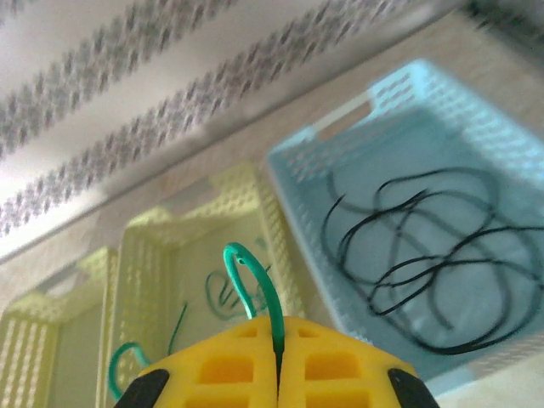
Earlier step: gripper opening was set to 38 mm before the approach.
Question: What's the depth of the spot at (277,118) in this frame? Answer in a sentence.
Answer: The picture puts the spot at (277,118) at a depth of 22.2 inches.

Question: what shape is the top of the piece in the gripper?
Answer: It's curved over like a hook.

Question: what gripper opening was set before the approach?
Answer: 38 mm

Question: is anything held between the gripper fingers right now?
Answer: Yes, the fingers are holding a thin bent piece.

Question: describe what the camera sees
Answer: A yellow gripper holds a bent green wire or cable over plastic baskets on a table, with loose green pieces in a yellowish one and tangled black cable in a light blue one.

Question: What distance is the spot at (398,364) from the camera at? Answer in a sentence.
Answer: From where the picture was taken, the spot at (398,364) is about 2.6 inches away.

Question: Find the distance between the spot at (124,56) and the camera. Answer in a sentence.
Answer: The spot at (124,56) lies at roughly 19.3 inches from the camera.

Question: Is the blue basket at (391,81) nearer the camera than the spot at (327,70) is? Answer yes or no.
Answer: Yes

